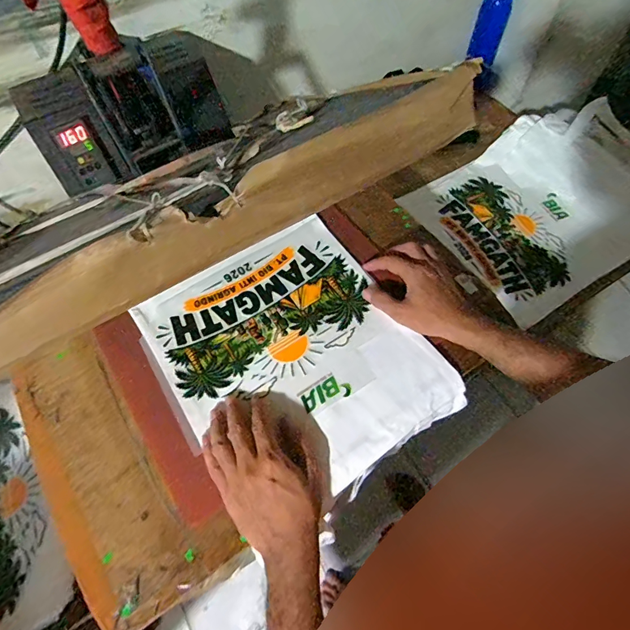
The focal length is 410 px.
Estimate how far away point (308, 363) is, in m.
0.513
